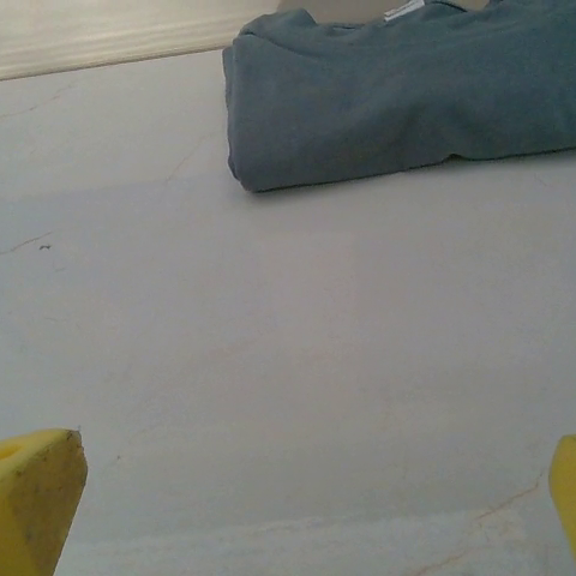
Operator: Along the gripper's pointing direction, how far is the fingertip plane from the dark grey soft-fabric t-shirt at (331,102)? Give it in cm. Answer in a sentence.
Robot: In the gripper's forward direction, the gap from the tips to the dark grey soft-fabric t-shirt measures 20.5cm.
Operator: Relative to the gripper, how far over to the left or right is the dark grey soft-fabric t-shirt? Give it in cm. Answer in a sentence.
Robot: The lateral shift required before the jaws line up with the dark grey soft-fabric t-shirt is 0.9cm to the right.
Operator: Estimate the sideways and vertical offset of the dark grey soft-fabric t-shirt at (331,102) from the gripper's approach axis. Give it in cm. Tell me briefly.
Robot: The gripper should go 0.9cm to the right and 4.7cm up.
